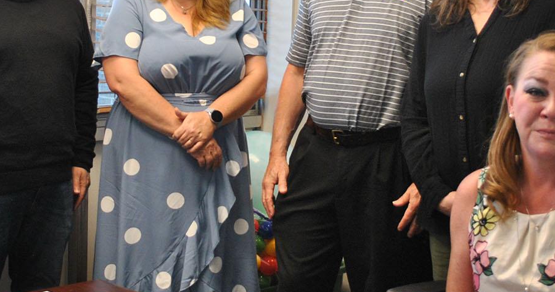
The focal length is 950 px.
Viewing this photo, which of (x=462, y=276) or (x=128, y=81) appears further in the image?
(x=128, y=81)

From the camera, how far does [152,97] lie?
2687 millimetres

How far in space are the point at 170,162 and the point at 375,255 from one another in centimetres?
64

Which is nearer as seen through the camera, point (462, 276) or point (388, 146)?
point (462, 276)

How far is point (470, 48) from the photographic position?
7.72 ft

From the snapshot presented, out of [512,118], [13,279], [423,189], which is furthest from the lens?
[13,279]

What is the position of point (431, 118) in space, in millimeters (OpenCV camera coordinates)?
(390, -70, 2420)

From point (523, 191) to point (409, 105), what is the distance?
645mm

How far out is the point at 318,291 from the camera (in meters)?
2.75

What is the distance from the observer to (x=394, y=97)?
2.62 meters

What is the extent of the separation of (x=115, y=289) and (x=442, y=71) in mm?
961

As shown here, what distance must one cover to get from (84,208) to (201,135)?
3.52ft

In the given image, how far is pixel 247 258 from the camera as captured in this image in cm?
291

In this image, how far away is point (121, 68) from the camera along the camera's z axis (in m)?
2.71

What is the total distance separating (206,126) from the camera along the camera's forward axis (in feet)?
8.88

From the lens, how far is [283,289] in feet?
9.05

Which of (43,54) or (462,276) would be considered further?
(43,54)

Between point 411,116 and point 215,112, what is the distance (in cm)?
58

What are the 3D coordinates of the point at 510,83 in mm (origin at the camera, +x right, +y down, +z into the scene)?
(478, -130, 1955)

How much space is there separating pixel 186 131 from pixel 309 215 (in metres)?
0.42

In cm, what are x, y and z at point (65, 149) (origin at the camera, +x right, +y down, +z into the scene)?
(-62, 1, 278)

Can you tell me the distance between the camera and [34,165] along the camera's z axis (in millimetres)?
2699

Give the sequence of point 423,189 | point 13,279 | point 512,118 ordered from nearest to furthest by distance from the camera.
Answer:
point 512,118, point 423,189, point 13,279
